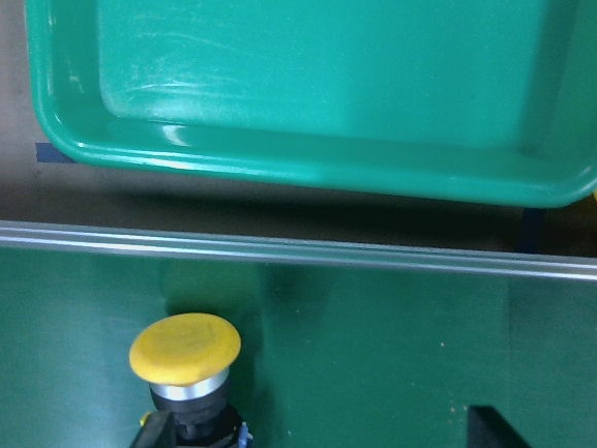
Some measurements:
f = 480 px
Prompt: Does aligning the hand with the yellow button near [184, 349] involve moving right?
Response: nope

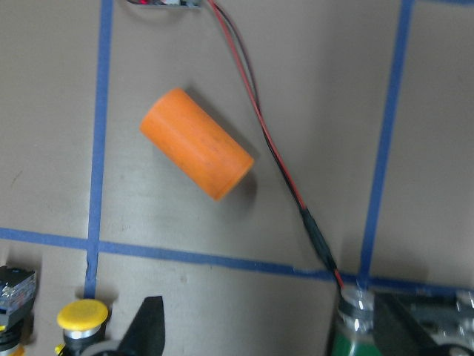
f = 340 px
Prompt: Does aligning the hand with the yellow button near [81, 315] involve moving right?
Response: nope

